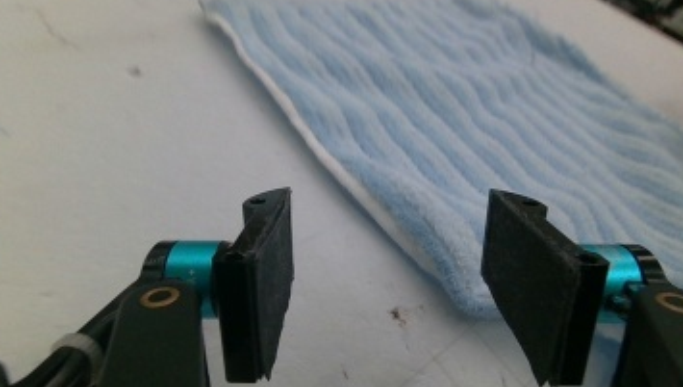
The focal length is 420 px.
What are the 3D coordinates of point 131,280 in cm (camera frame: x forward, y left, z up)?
(12.4, 6.2, -2.6)

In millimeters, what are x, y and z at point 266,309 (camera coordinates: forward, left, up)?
(75, 14, -21)

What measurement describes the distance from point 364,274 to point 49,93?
0.14 metres

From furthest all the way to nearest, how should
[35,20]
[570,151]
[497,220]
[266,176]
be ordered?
[570,151], [35,20], [266,176], [497,220]

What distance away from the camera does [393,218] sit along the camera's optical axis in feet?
0.53

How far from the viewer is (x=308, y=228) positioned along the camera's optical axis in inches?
6.06

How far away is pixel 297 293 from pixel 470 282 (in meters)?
0.06

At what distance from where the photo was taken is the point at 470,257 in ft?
0.50

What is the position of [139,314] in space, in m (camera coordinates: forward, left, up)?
(0.062, 0.030, -0.018)

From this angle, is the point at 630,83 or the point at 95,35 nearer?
the point at 95,35

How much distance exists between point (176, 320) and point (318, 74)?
18.6 cm

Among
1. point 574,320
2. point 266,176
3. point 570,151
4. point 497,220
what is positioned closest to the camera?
point 574,320

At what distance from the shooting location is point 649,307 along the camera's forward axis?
6.2 cm

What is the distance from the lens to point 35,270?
120 mm

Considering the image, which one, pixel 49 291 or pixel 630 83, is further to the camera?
pixel 630 83

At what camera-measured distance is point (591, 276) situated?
67 mm

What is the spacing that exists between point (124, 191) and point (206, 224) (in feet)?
0.10

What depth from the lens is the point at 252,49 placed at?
0.741 feet

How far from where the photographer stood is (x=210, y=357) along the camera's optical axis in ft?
0.32

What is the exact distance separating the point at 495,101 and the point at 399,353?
18.2cm

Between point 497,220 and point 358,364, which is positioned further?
point 358,364

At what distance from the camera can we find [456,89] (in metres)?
0.25

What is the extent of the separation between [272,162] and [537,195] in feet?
0.42
